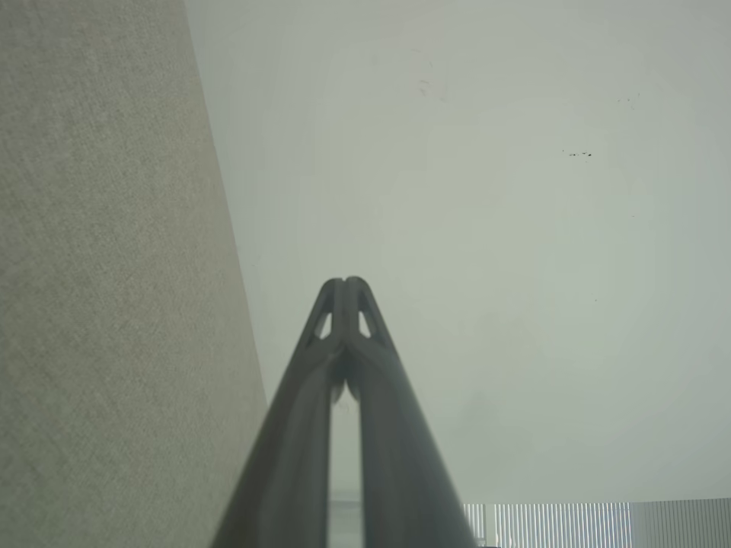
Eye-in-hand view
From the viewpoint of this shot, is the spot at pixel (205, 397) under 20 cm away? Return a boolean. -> False
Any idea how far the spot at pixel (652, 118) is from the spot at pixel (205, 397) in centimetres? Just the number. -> 69.9
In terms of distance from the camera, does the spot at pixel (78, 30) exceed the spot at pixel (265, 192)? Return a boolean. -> False
